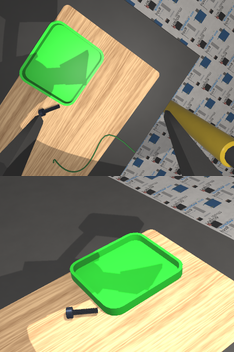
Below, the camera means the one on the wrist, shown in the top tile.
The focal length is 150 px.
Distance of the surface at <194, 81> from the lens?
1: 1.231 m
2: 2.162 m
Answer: 1
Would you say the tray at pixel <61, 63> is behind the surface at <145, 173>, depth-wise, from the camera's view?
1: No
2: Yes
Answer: 1
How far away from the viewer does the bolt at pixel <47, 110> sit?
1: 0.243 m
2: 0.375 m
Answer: 2
